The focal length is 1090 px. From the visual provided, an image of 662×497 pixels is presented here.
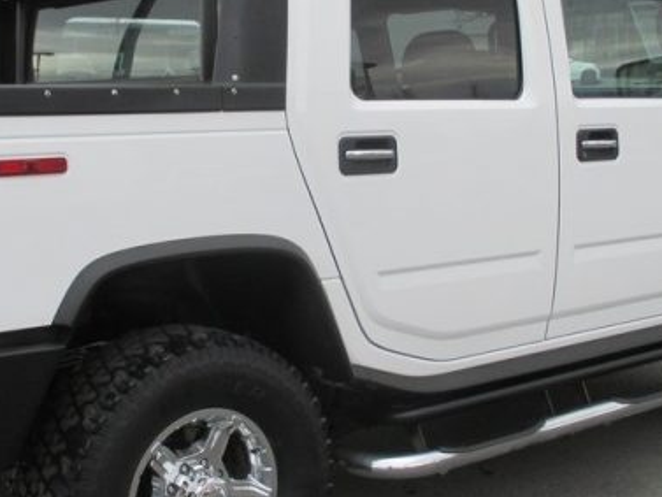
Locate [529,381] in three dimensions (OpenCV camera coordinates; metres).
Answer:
(0.67, 0.45, 3.76)

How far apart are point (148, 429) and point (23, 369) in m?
0.37

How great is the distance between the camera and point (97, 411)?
8.99 feet

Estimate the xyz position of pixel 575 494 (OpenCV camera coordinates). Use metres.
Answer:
(0.90, 0.91, 4.13)

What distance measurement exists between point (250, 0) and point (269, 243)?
688mm

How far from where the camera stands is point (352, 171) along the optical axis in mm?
3160

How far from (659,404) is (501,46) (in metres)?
1.47

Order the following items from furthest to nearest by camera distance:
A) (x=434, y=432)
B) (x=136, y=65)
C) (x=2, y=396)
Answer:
(x=434, y=432)
(x=136, y=65)
(x=2, y=396)

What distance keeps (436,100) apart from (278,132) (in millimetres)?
636

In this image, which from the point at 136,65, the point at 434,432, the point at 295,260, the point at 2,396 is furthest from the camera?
the point at 434,432

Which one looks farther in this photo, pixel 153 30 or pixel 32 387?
pixel 153 30

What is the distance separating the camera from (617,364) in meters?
4.02

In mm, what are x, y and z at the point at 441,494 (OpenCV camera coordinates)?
(410, 918, 4142)

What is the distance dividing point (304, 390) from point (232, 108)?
832 millimetres

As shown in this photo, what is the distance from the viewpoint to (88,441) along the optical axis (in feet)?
8.88

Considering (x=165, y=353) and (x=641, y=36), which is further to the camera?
(x=641, y=36)

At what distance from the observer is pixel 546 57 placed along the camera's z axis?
3.71 meters

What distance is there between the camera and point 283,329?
10.8 ft

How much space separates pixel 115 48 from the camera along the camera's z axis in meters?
3.77

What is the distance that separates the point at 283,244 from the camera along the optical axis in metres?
3.01

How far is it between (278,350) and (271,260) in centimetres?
42

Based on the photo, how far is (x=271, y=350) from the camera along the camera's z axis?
3203 mm

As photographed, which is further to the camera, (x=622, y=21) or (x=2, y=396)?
(x=622, y=21)
